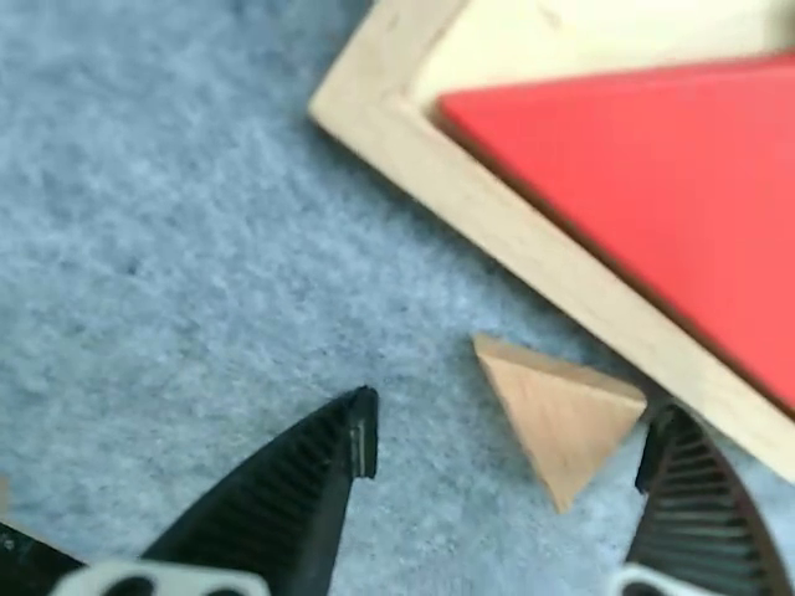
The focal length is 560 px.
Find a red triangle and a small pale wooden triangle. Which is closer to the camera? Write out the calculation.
Red triangle: at (666, 164), depth ≈ 8.2 cm
Small pale wooden triangle: at (573, 412), depth ≈ 10.6 cm
Comparison: 8.2 < 10.6
Closer to the camera: red triangle
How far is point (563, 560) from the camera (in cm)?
14.1
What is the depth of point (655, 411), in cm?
11.7
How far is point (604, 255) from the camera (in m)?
0.092
